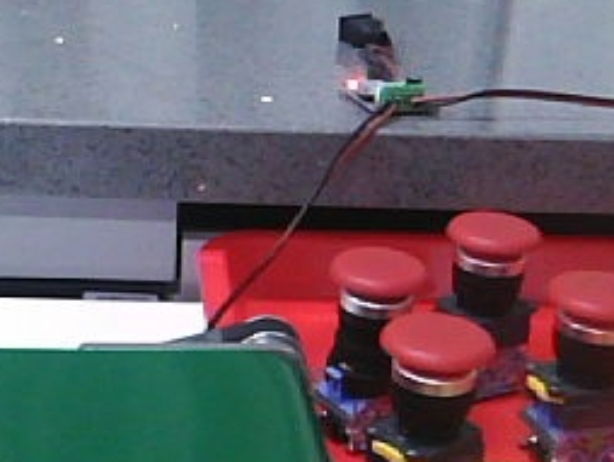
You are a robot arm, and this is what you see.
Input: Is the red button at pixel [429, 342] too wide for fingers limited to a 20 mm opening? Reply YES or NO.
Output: YES
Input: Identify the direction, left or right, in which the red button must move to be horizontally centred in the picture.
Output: left
